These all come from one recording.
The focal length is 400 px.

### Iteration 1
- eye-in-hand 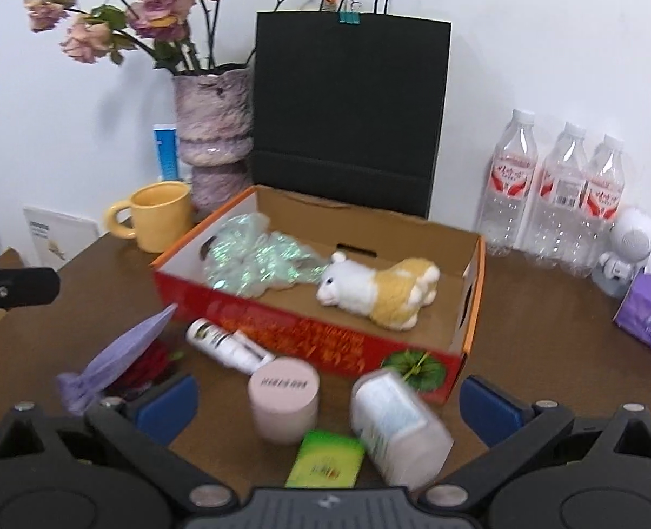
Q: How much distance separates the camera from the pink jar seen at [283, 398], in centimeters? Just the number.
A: 30.1
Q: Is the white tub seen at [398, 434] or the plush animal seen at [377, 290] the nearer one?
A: white tub
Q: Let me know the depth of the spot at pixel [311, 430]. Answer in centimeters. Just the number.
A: 32.3
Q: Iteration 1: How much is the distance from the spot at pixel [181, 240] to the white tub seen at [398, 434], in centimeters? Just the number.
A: 32.7
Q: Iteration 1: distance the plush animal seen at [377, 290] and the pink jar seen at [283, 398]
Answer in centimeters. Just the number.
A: 16.9

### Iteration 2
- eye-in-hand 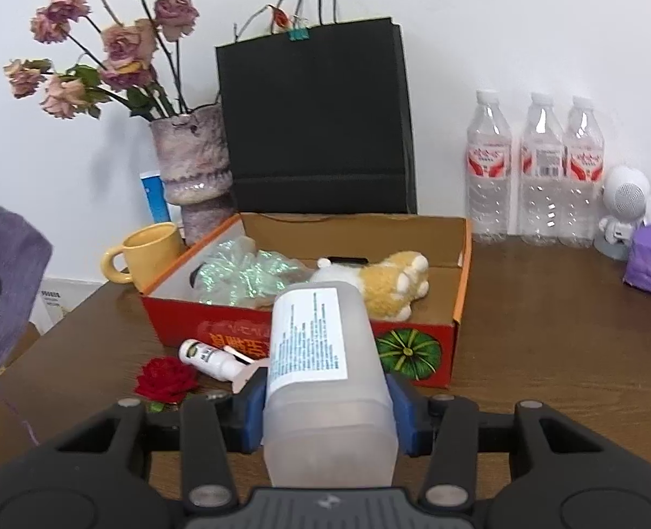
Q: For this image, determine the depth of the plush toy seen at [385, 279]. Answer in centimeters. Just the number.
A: 40.4
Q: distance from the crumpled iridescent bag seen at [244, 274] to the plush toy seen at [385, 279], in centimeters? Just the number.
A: 17.0
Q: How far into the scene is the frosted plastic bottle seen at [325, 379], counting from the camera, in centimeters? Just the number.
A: 11.2

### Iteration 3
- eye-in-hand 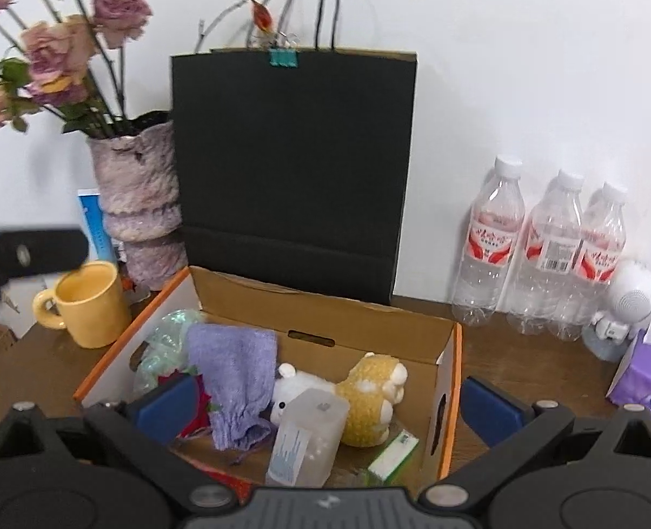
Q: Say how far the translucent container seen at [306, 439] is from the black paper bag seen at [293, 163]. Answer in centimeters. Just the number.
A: 25.6

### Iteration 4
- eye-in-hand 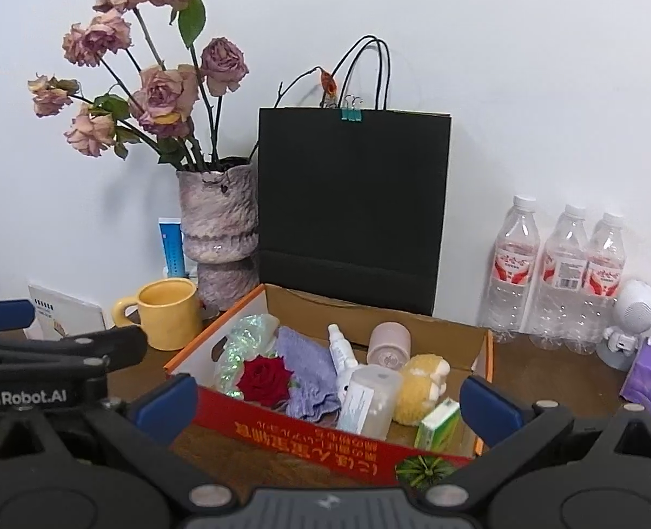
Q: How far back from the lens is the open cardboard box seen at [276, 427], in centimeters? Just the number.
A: 36.6
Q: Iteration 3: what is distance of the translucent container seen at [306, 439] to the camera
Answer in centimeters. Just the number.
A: 27.4
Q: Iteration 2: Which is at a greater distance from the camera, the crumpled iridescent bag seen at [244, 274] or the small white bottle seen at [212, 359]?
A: crumpled iridescent bag
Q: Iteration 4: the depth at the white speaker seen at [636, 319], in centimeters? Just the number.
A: 47.2
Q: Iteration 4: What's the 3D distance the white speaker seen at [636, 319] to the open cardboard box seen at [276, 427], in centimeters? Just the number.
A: 53.5
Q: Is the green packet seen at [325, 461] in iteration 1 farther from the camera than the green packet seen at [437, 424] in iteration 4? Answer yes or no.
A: No
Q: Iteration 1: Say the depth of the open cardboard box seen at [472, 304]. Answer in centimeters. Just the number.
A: 37.4
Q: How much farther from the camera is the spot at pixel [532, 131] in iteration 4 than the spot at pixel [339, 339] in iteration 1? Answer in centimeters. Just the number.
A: 15.2
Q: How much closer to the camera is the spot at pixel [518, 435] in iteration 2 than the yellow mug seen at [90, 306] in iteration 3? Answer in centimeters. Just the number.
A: 35.5
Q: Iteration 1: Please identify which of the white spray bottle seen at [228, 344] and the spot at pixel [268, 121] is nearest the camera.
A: white spray bottle seen at [228, 344]
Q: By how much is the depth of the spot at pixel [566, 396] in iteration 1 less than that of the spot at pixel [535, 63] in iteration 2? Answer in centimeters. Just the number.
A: 11.6
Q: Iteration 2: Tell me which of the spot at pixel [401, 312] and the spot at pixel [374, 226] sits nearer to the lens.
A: spot at pixel [401, 312]
